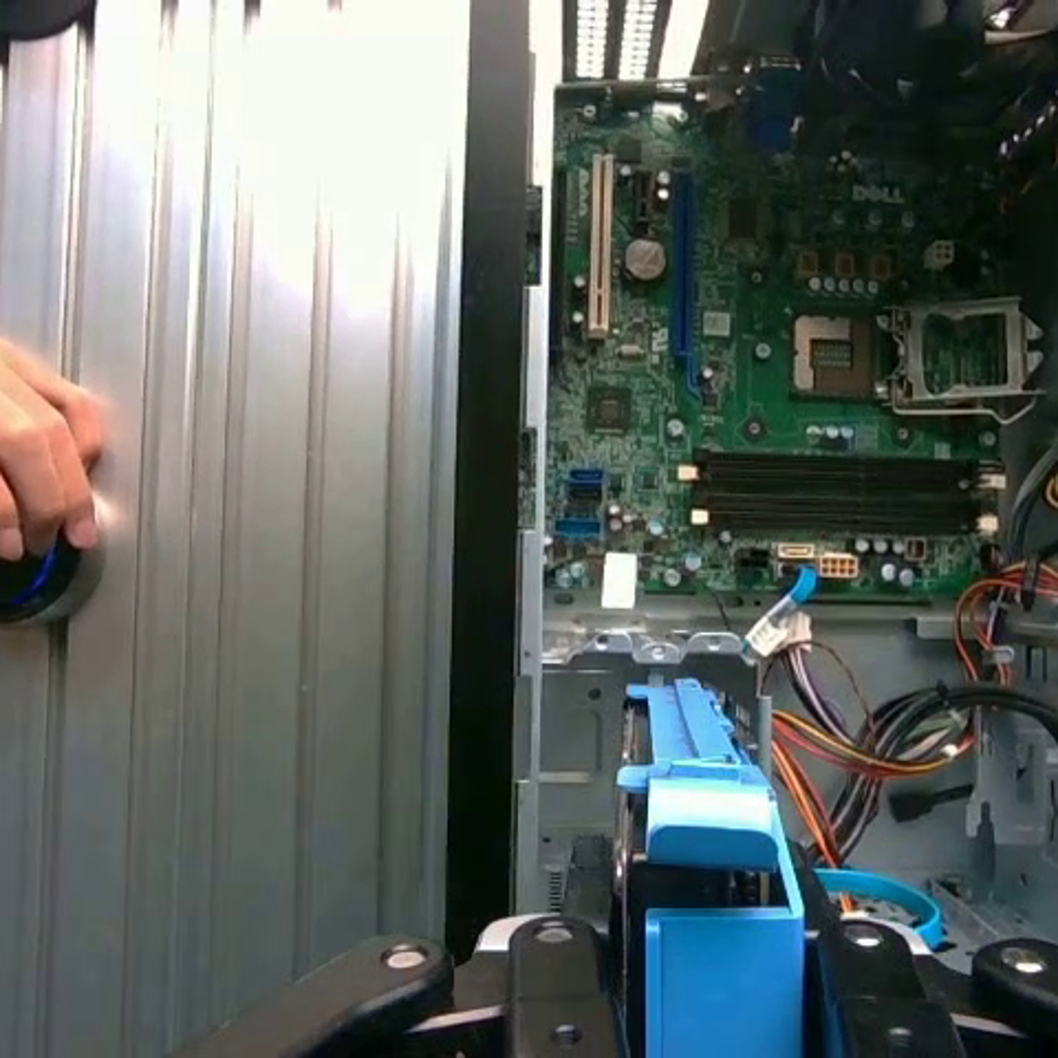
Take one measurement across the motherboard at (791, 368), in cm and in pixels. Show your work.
True size ≈ 21.3 cm
Opposite edges: (782, 582), (801, 153)
Apparent size = √((801 - 782)² + (582 - 153)²) = 429 px
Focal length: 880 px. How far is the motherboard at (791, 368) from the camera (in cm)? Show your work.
Distance from the camera = focal length × true size / apparent size = 880 × 21.3 / 429 = 43.7 cm
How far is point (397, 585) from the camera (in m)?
0.431
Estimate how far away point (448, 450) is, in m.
0.434
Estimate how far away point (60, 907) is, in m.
0.413
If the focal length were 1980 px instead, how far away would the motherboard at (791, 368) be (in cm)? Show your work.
Distance from the camera = focal length × true size / apparent size = 1980 × 21.3 / 429 = 98.3 cm
